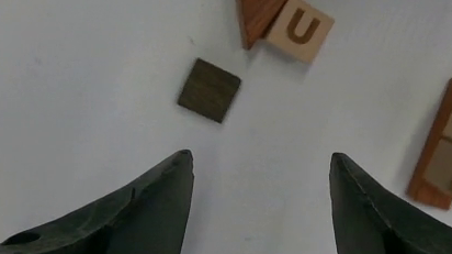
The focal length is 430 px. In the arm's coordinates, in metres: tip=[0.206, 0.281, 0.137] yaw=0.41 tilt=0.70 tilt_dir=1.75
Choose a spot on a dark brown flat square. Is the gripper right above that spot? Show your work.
Dark brown flat square: pixel (210, 89)
Spot straight below the gripper: (231, 102)
Offset right in the picture ~ -0.013 m
Offset up in the picture ~ 0.008 m
Picture right, in the arm's axes = (cos(yaw), sin(yaw)) = (cos(0.41), sin(0.41)) = (0.917, 0.399)
Picture up, in the arm's axes = (-sin(yaw), cos(yaw)) = (-0.399, 0.917)
Move = offset right * picture right + offset up * picture up = -0.013 * (0.917, 0.399) + 0.008 * (-0.399, 0.917) = (-0.015, 0.002) m
Goal = tip + move = (0.206, 0.281) + (-0.015, 0.002) = (0.191, 0.283) m
Distance to move = sqrt((-0.015)**2 + 0.002**2) = 0.015 m
Lined up (within 0.02 m)? 0.015 < 0.02, so yes
